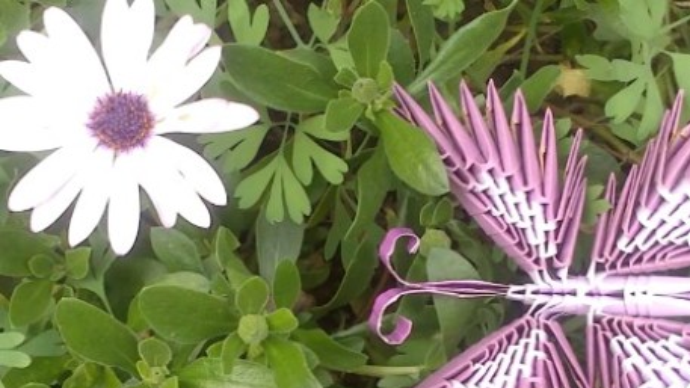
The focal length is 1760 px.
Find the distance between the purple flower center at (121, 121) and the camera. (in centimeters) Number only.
45.7
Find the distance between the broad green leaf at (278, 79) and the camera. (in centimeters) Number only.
47.6
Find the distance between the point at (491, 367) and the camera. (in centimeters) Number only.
46.0
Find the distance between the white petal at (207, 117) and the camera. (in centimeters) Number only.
45.5
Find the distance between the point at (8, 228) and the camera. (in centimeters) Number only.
49.1
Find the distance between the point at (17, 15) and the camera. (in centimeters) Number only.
49.1
